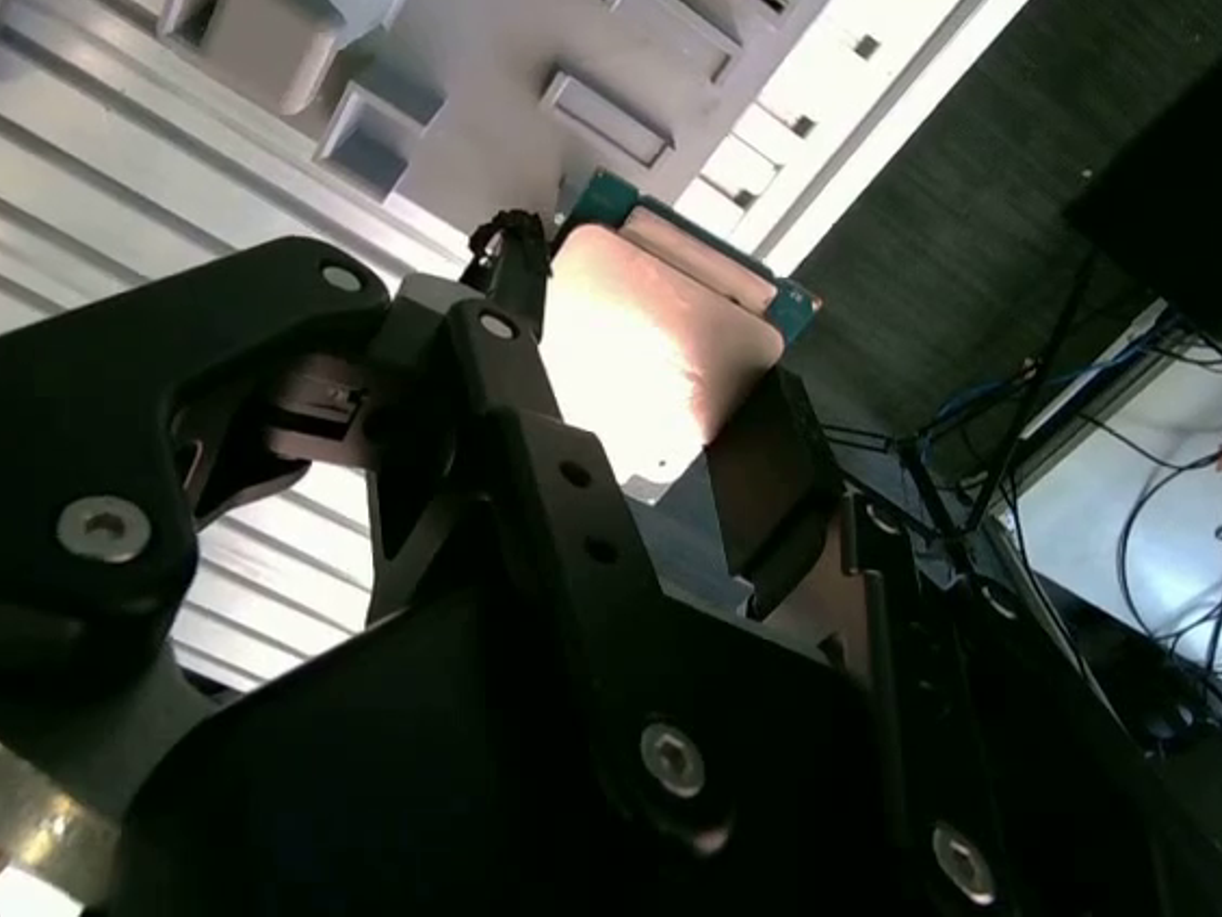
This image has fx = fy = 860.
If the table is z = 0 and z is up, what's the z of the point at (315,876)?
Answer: Approx. 342 millimeters
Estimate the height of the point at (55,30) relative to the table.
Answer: Approx. 0 millimeters
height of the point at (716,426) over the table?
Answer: Approx. 236 millimeters
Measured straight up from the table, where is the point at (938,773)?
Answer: Approx. 321 millimeters
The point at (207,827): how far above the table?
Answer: Approx. 340 millimeters
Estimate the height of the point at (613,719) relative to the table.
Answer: Approx. 328 millimeters
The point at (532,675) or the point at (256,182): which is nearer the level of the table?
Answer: The point at (256,182)
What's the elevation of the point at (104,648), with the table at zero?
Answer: Approx. 329 millimeters
